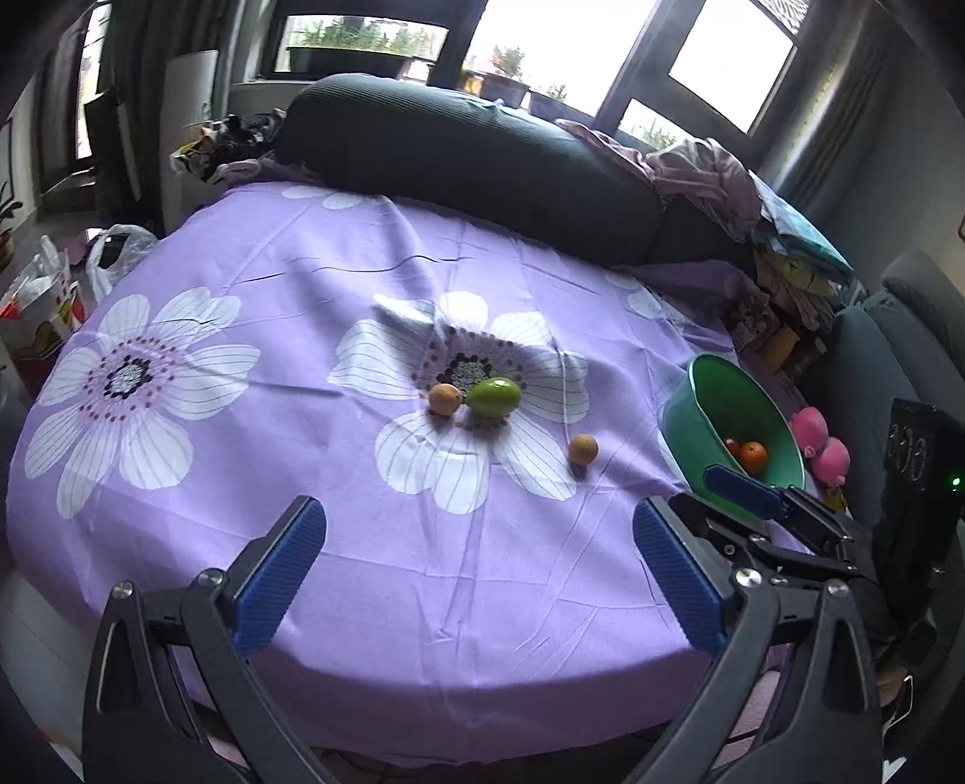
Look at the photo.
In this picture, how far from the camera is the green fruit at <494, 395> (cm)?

Around 30 cm.

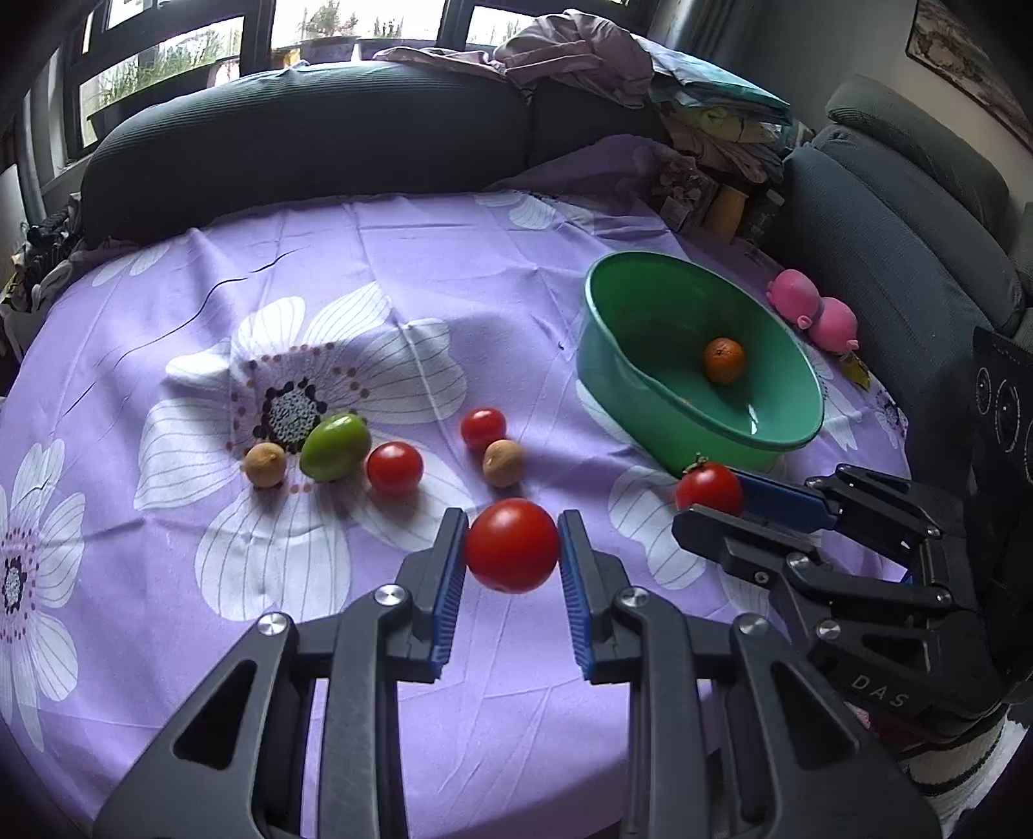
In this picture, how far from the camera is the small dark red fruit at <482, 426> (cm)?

Around 23 cm.

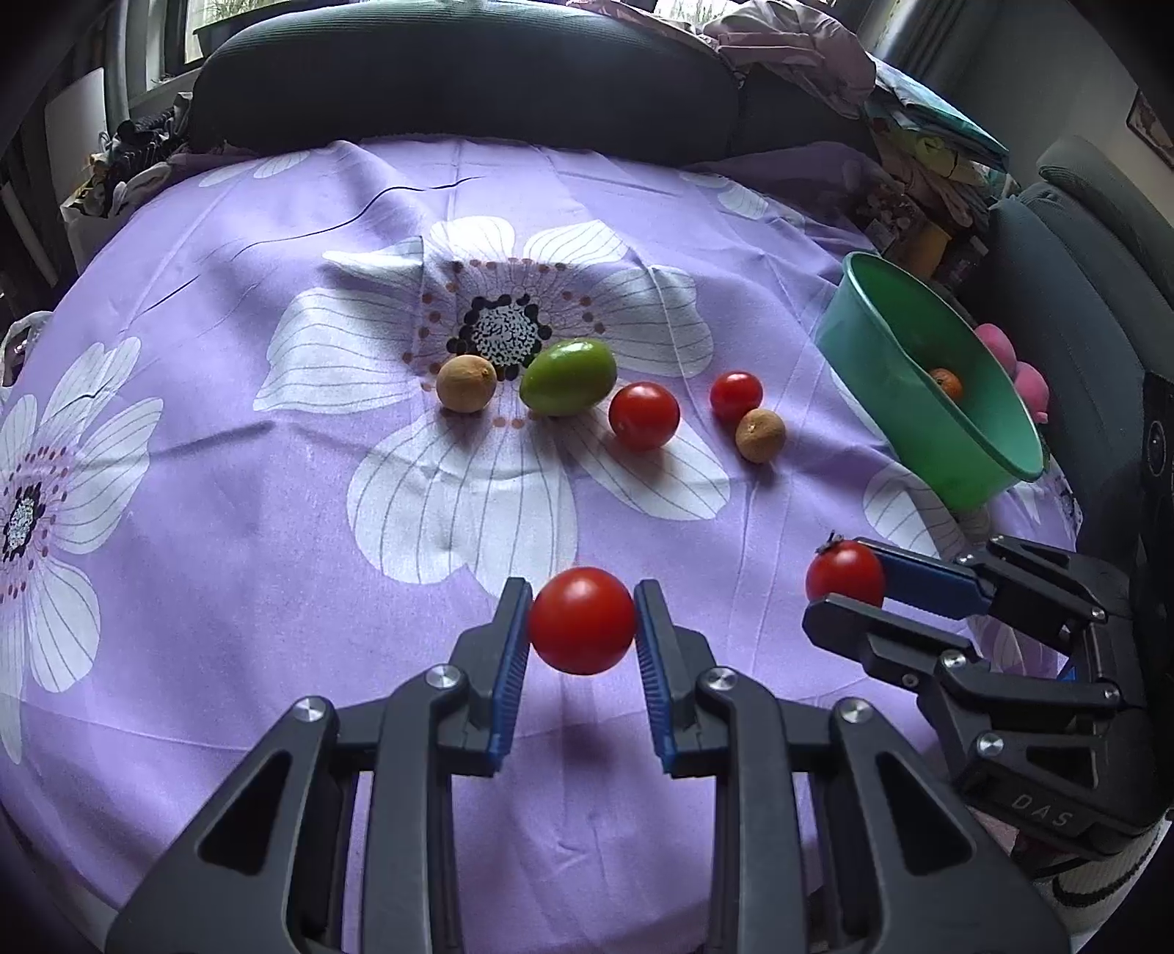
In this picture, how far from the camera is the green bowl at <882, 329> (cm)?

Around 19 cm.

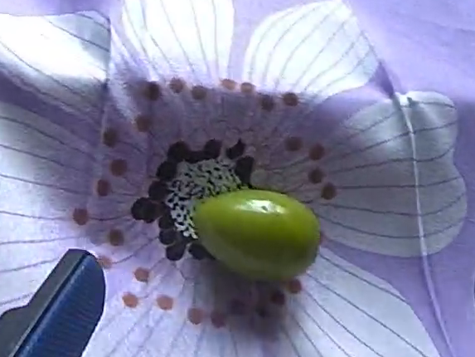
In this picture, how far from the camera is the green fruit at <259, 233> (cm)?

Around 17 cm.

